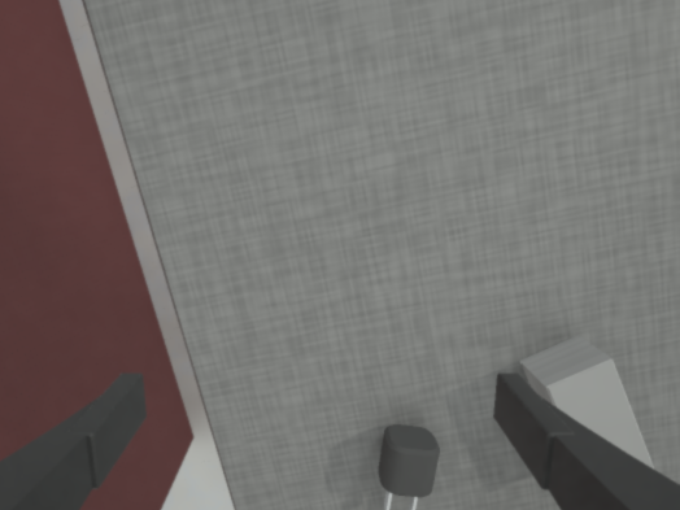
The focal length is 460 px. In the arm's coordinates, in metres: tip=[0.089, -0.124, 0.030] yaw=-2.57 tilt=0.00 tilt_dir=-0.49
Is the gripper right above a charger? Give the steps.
Charger: at (408, 463)
Spot straight below the gripper: (319, 289)
Offset right in the image: about 0.041 m
Offset up in the image: about -0.076 m
Image right, in the arm's axes = (cos(yaw), sin(yaw)) = (cos(-2.57), sin(-2.57)) = (-0.841, -0.541)
Image up, in the arm's axes = (-sin(yaw), cos(yaw)) = (0.541, -0.841)
Move = offset right * image right + offset up * image up = 0.041 * (-0.841, -0.541) + (-0.076) * (0.541, -0.841) = (-0.076, 0.042) m
Goal = tip + move = (0.089, -0.124) + (-0.076, 0.042) = (0.013, -0.082) m
Distance to move = sqrt((-0.076)^2 + 0.042^2) = 0.087 m
Lined up (within 0.02 m)? 0.087 >= 0.02, so no
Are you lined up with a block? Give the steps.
Block: at (587, 392)
Spot straight below the gripper: (319, 289)
Offset right in the image: about 0.116 m
Offset up in the image: about -0.038 m
Image right, in the arm's axes = (cos(yaw), sin(yaw)) = (cos(-2.57), sin(-2.57)) = (-0.841, -0.541)
Image up, in the arm's axes = (-sin(yaw), cos(yaw)) = (0.541, -0.841)
Move = offset right * image right + offset up * image up = 0.116 * (-0.841, -0.541) + (-0.038) * (0.541, -0.841) = (-0.118, -0.031) m
Goal = tip + move = (0.089, -0.124) + (-0.118, -0.031) = (-0.029, -0.155) m
Distance to move = sqrt((-0.118)^2 + (-0.031)^2) = 0.122 m
Lined up (within 0.02 m)? 0.122 >= 0.02, so no
